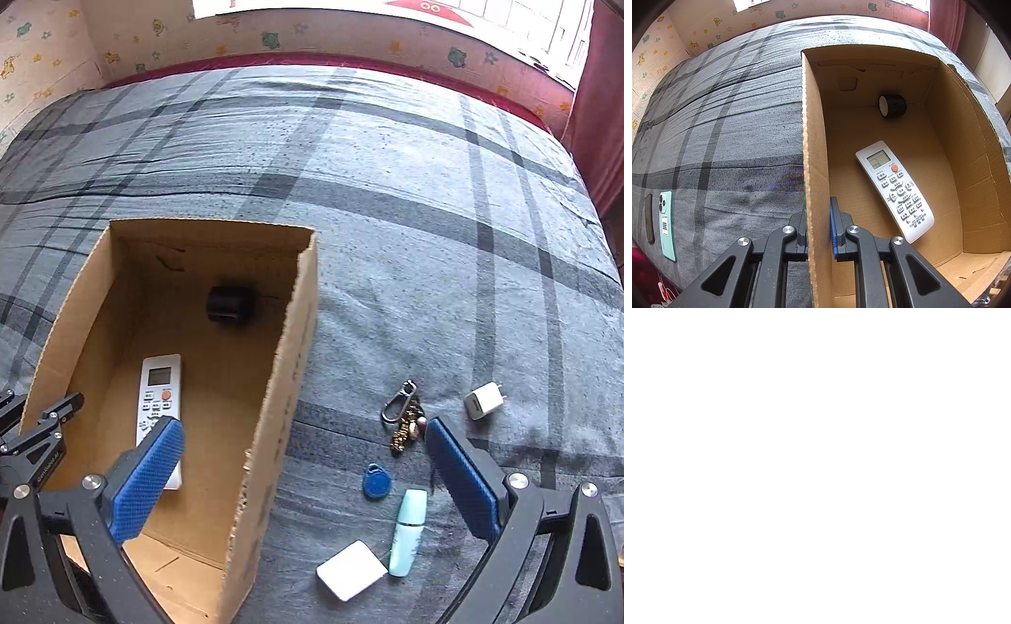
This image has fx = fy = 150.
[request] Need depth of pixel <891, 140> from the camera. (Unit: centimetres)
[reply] Looks like 19.8 centimetres.
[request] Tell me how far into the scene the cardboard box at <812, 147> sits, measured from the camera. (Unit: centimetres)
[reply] About 9.1 centimetres from the camera.
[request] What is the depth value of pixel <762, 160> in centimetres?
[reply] About 20.9 centimetres from the camera.
